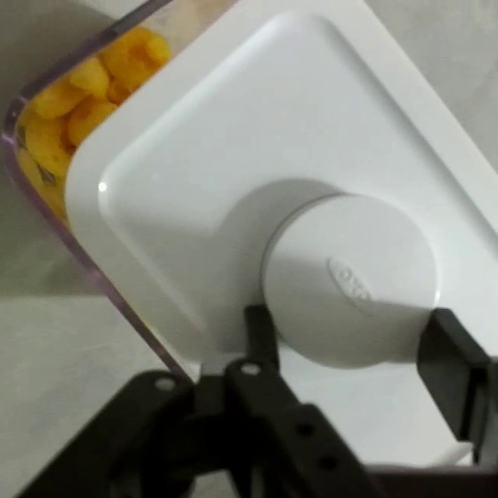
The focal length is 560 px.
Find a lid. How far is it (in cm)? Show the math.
Position in the image: (282, 171)
Endpoints: (193, 365), (472, 143)
Size in pixels = √((472 - 193)² + (365 - 143)²) = 357 px
True size ≈ 10.7 cm
Distance = focal length · true size / size in pixels = 560 · 10.7 / 357 = 16.8 cm
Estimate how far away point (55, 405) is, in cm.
35.6
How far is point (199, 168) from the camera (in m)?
0.162
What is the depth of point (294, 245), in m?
0.160
